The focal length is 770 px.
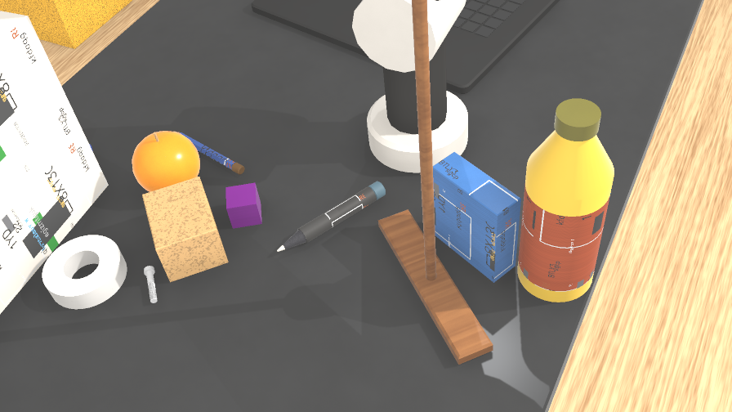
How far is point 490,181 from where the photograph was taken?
2.019 ft

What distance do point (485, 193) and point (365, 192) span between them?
14.6cm

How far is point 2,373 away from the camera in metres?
0.636

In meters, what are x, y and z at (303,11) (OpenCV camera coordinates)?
(-0.076, -0.235, 0.937)

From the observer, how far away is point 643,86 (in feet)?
2.652

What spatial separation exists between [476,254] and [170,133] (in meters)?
0.313

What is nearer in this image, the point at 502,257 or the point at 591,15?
the point at 502,257

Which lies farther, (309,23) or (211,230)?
(309,23)

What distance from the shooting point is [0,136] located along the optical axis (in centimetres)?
63.3

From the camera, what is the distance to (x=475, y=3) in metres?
0.915

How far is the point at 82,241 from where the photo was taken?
0.703 meters

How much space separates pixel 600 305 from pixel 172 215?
104.9 centimetres

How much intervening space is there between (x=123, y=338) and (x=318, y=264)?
17.5 cm

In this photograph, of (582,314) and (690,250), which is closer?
(582,314)

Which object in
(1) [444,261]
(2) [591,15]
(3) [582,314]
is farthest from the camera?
(2) [591,15]

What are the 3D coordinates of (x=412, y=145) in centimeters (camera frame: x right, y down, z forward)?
(4.3, -5.6, 72.7)

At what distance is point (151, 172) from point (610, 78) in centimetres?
48.3

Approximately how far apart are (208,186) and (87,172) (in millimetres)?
115

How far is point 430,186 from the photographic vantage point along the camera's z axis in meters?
0.565

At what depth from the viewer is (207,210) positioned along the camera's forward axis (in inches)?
26.65

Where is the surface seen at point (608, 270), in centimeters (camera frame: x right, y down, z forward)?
(48.7, 13.1, 155.4)

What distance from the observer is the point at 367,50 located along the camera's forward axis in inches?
26.30

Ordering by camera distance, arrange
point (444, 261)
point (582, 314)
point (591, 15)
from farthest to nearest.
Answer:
point (591, 15)
point (444, 261)
point (582, 314)
